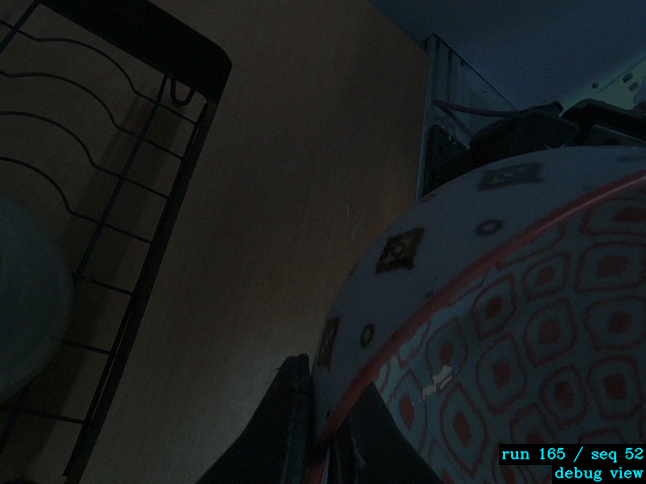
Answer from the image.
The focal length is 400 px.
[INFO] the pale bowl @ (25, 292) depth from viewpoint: 0.164 meters
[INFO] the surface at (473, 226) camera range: 0.069 meters
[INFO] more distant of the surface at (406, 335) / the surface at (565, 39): The surface at (565, 39)
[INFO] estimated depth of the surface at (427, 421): 0.124 meters
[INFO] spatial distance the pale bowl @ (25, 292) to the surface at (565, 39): 0.771 meters
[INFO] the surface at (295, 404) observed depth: 0.067 meters
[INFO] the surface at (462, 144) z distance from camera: 0.559 meters
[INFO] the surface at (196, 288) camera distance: 0.285 meters
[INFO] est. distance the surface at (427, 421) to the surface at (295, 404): 0.075 meters
